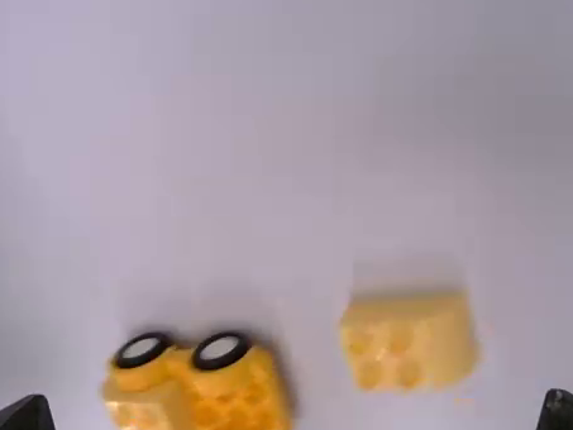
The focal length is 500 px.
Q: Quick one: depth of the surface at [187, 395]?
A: 23.6 centimeters.
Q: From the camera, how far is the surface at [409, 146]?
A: 17.5 centimeters.
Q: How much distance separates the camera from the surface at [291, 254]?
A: 21.1 centimeters.
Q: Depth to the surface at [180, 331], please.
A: 25.5 centimeters.
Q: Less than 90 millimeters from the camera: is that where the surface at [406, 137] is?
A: No.
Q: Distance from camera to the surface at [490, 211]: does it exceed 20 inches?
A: No.
